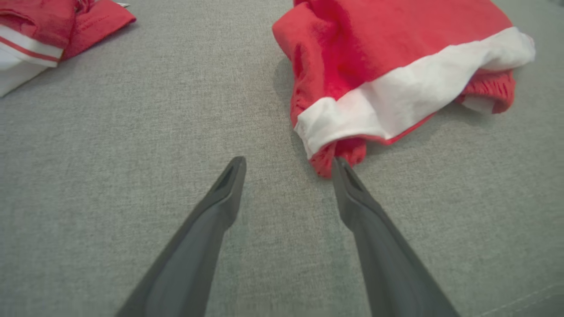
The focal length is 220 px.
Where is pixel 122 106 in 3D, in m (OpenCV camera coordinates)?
(-0.112, -0.031, 0.148)

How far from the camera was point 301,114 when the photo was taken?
0.11 m

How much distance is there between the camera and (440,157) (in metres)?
0.14

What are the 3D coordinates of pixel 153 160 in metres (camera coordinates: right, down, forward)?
(-0.077, 0.006, 0.128)

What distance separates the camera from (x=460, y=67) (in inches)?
4.56

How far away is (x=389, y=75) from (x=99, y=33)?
0.24 meters

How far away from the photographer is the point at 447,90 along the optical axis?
11.4 centimetres

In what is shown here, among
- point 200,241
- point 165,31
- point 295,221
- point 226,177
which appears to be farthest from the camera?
point 165,31

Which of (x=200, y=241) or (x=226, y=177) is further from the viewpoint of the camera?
(x=226, y=177)

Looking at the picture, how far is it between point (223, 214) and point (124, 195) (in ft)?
0.26

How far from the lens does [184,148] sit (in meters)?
0.13

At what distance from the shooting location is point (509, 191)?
0.436ft

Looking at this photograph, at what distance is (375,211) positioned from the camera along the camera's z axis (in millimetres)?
72

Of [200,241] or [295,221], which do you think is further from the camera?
[295,221]

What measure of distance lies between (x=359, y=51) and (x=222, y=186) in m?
0.10

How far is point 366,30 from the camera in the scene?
11.7 cm

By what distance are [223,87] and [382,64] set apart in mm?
108

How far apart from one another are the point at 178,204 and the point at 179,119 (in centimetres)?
5.9

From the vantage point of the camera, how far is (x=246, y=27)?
0.686 ft

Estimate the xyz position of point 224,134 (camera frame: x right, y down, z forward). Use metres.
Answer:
(-0.038, -0.010, 0.139)

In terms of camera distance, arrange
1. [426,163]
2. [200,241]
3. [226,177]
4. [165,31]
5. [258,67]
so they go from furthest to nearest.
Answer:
[165,31] > [258,67] > [426,163] > [226,177] > [200,241]

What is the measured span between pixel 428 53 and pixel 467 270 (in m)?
0.12

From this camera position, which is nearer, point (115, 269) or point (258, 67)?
point (115, 269)
